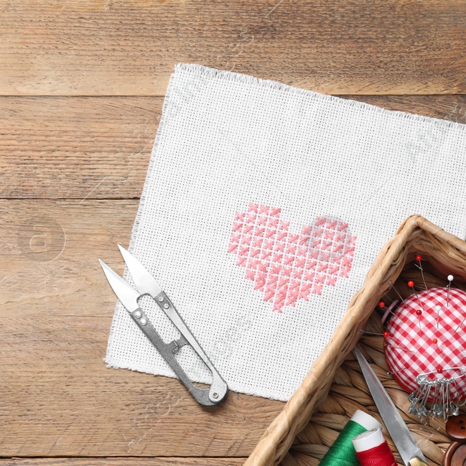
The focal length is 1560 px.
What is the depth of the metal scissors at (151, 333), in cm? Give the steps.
Edge pixels: (102, 260), (215, 405)
Actual size across the view ~ 11.1 cm
Size in pixels = sqrt((215 - 102)**2 + (405 - 260)**2) = 184 px
Distance = focal length * actual size / size in pixels = 1560 * 11.1 / 184 = 94.1 cm
